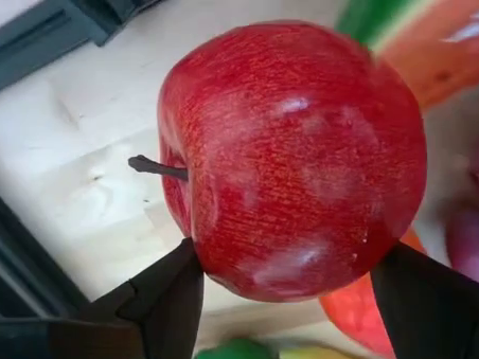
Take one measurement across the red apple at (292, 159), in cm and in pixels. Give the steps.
Actual span ≈ 6.9 cm
Opposite edges: (277, 21), (308, 298)
Span in pixels = √((308 − 277)² + (298 − 21)²) = 279 px
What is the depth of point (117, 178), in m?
0.213
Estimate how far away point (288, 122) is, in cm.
7.4
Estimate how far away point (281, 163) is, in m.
0.075
